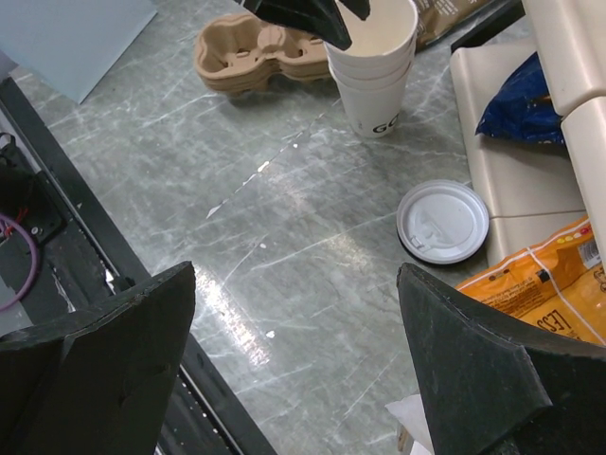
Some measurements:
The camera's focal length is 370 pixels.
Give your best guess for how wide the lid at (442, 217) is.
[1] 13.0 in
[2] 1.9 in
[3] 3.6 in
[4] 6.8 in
3
